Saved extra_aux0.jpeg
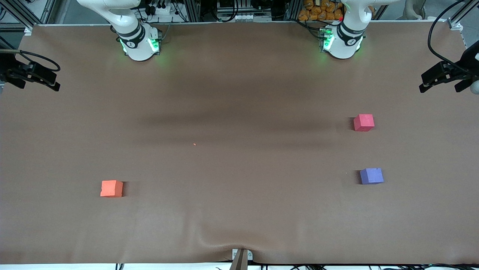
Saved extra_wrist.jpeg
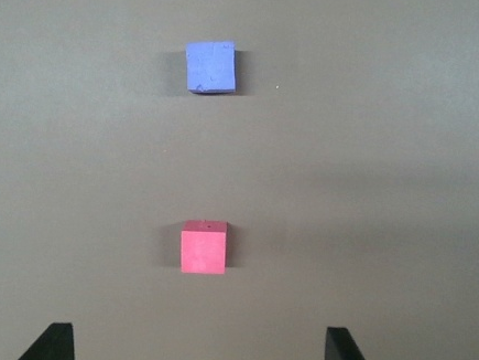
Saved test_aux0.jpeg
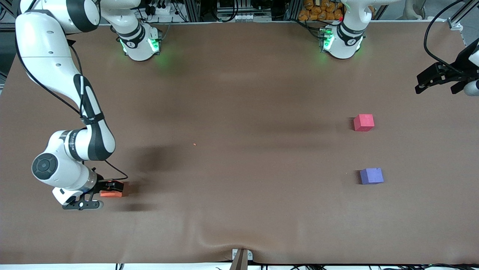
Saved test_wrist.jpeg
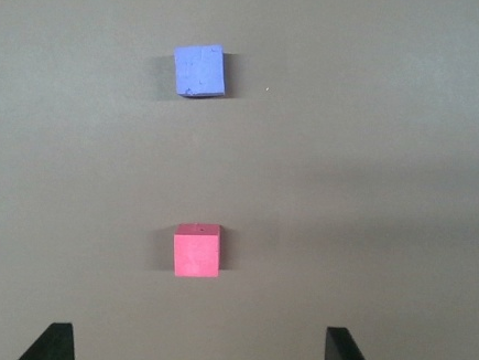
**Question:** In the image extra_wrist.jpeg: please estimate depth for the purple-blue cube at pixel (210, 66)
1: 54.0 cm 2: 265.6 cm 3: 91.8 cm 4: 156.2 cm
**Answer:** 1

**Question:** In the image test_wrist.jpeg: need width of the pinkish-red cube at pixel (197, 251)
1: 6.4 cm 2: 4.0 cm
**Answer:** 1

